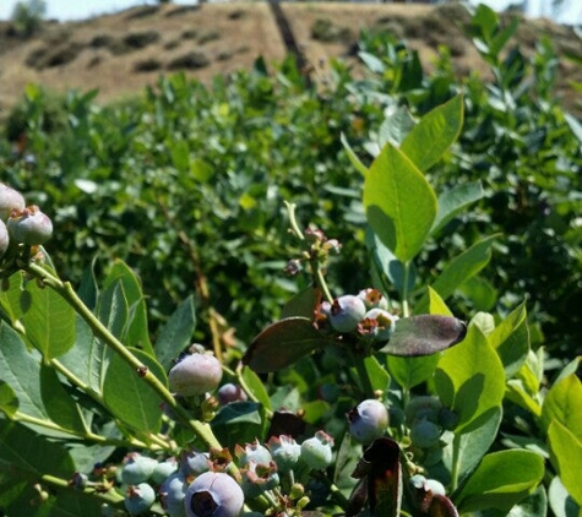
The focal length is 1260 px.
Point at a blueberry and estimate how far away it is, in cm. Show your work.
Pixel: (195, 375)
Endpoints: (169, 385), (221, 366)
Apparent span = sqrt((221 - 169)^2 + (385 - 366)^2) = 55 px
True span: about 1.6 cm
Depth = focal length * true span / apparent span = 1260 * 1.6 / 55 = 36.7 cm
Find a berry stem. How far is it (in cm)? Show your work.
Pixel: (123, 350)
Endpoints: (32, 262), (218, 446)
Apparent span = sqrt((218 - 32)^2 + (446 - 262)^2) = 262 px
True span: about 7.6 cm
Depth = focal length * true span / apparent span = 1260 * 7.6 / 262 = 36.5 cm
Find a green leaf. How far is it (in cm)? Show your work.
Pixel: (398, 203)
Endpoints: (386, 145), (411, 259)
Apparent span = sqrt((411 - 386)^2 + (259 - 145)^2) = 117 px
True span: about 4.1 cm
Depth = focal length * true span / apparent span = 1260 * 4.1 / 117 = 44.2 cm
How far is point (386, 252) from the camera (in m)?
0.47
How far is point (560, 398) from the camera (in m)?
0.39
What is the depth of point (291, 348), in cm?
38.5
